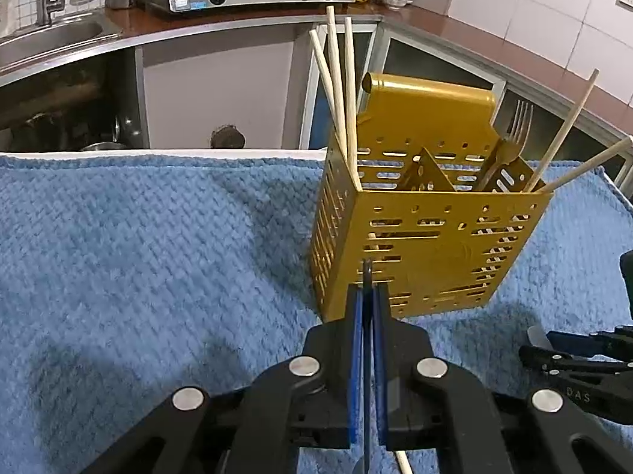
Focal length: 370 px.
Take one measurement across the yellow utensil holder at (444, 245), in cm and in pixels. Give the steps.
True size ~ 18.2 cm
Opposite edges: (416, 315), (452, 84)
Size in the image = sqrt((452 - 416)**2 + (315 - 84)**2) = 234 px
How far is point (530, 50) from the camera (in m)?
1.486
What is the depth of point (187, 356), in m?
0.222
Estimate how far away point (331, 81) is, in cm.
23.0
